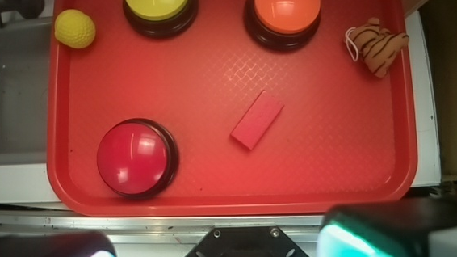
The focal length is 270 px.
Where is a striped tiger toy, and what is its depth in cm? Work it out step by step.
Location: (375, 46)
Opposite edges: (354, 27), (396, 58)
Size in pixels = sqrt((396 - 354)^2 + (58 - 27)^2) = 52 px
Physical size: about 5.5 cm
Depth = focal length * physical size / size in pixels = 270 * 5.5 / 52 = 28.6 cm
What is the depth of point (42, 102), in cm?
29.8
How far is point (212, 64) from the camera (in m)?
0.30
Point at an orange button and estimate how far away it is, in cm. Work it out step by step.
Location: (283, 10)
Opposite edges: (253, 2), (320, 2)
Size in pixels = 320 - 253 = 67 px
Physical size: about 6.9 cm
Depth = focal length * physical size / size in pixels = 270 * 6.9 / 67 = 27.8 cm
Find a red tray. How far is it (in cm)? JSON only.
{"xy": [218, 190], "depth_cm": 29.2}
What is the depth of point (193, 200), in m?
0.29
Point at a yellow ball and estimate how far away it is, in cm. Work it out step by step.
Location: (74, 27)
Opposite edges: (54, 29), (95, 29)
Size in pixels = 95 - 54 = 41 px
Physical size: about 4.3 cm
Depth = focal length * physical size / size in pixels = 270 * 4.3 / 41 = 28.3 cm
